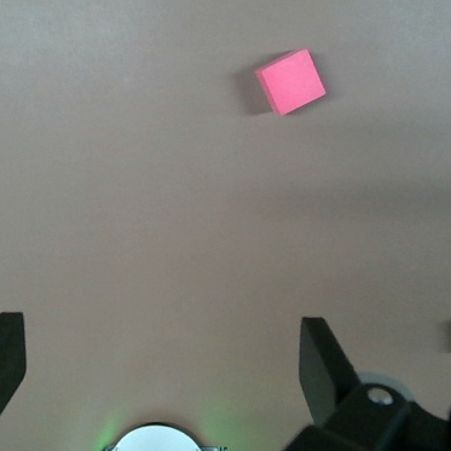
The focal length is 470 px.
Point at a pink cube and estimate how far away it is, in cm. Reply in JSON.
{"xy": [292, 82], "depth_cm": 55.5}
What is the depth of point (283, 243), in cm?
65.8
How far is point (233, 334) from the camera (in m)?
0.689
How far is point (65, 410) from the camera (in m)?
0.724
